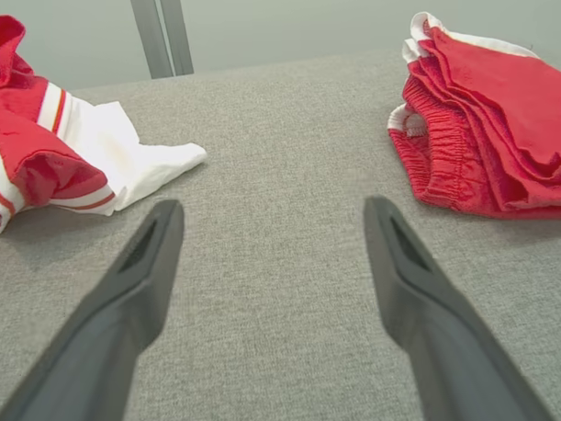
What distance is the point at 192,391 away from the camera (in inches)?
7.89

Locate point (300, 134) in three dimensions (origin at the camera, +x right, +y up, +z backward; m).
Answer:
(0.015, 0.057, -0.340)

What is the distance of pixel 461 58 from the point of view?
11.64 inches

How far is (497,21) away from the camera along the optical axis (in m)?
0.763

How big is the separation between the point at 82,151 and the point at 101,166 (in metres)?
0.019

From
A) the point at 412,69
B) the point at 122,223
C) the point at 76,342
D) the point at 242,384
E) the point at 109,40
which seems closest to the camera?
the point at 76,342

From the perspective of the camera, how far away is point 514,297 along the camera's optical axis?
22.9cm

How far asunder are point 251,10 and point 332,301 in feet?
1.986

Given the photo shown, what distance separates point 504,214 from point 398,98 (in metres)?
0.156

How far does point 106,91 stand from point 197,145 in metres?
0.201

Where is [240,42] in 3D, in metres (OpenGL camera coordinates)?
(-0.067, 0.281, -0.738)

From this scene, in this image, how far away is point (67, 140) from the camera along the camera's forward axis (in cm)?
28.4

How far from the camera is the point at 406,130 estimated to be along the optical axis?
0.322 meters

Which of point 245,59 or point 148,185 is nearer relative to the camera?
point 148,185

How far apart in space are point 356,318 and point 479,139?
0.395 ft

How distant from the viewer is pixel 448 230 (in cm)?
26.2

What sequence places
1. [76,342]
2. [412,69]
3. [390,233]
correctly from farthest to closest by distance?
[412,69] > [390,233] > [76,342]

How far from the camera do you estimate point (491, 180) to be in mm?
248

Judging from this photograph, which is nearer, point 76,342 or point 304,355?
point 76,342

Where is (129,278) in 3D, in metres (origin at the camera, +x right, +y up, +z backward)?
(-0.028, -0.013, -0.083)

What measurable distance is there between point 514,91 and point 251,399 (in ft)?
0.814

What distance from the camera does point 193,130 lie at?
1.160 feet

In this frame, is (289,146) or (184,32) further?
(184,32)
